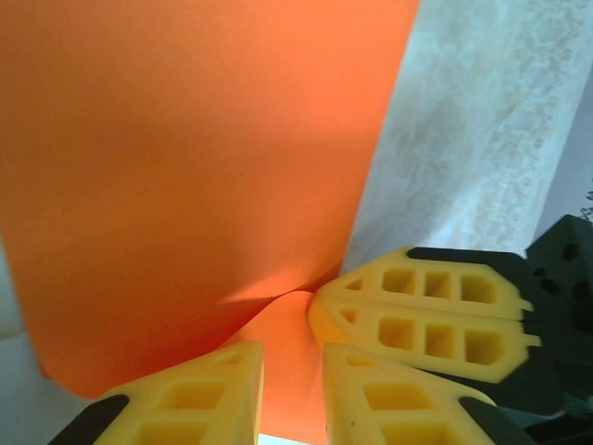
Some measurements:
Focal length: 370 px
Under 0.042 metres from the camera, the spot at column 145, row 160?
no
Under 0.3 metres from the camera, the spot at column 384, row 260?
yes
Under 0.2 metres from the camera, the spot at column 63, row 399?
yes
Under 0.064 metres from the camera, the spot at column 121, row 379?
no
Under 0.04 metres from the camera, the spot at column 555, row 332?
no
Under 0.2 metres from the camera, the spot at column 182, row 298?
yes
